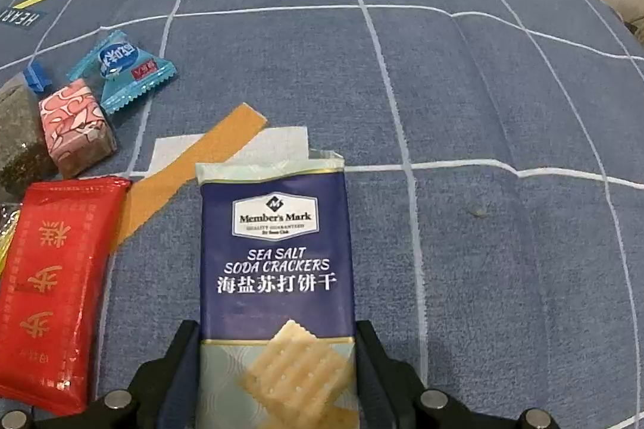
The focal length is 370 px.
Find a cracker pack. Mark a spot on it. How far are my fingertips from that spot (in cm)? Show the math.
Where the fingertips would meet: at (277, 333), depth: about 12.9 cm
Cracker pack: at (279, 420), depth: about 10.2 cm
Ahead = object depth - fingertip depth = 10.2 - 12.9 = -2.7 cm
Right of the fingertips: about 0.0 cm
Down from the fingertips: about 2.1 cm
Straight-line distance = sqrt(ahead^2 + right^2 + down^2) = sqrt((-2.7)^2 + 0.0^2 + 2.1^2) = 3.4 cm
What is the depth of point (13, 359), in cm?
11.9
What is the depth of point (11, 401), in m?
0.123
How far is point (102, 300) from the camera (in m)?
0.140
